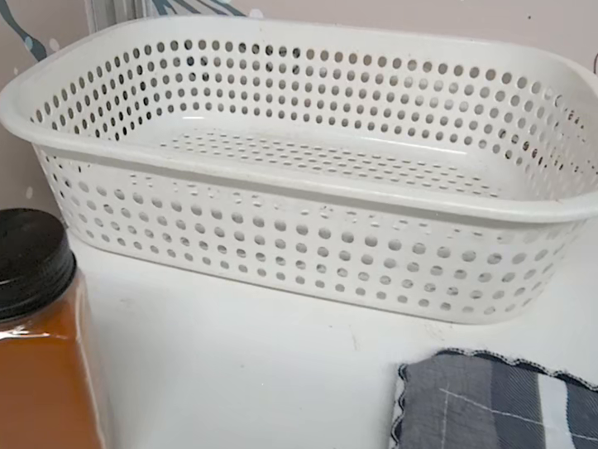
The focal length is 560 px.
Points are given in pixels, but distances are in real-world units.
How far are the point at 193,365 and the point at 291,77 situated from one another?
0.270 meters

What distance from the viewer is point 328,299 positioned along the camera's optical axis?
321 mm

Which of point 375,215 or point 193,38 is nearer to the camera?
point 375,215

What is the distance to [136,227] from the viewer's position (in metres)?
0.322

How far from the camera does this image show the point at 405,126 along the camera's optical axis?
46.4cm

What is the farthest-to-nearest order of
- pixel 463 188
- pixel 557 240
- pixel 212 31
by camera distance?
pixel 212 31 → pixel 463 188 → pixel 557 240

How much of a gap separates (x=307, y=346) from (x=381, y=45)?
0.253 meters

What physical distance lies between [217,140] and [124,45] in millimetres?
101

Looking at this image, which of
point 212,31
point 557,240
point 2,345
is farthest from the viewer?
point 212,31

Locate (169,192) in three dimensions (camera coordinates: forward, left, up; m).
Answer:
(0.293, 0.070, 0.015)

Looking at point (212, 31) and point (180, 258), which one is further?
point (212, 31)

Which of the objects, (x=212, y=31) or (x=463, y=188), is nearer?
(x=463, y=188)

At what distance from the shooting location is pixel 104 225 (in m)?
0.329

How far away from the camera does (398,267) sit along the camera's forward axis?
11.24 inches

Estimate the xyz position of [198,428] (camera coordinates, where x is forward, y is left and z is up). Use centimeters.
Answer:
(24.6, 4.6, -8.7)

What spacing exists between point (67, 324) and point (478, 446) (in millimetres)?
180

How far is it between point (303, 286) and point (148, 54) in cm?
25.0

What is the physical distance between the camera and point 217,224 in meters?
0.300

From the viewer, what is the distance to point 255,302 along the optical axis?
1.043 ft

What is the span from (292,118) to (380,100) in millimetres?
76

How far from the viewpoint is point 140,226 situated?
12.56 inches

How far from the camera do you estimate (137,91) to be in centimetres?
45.0

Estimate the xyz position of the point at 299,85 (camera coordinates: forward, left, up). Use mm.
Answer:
(474, 1, 108)
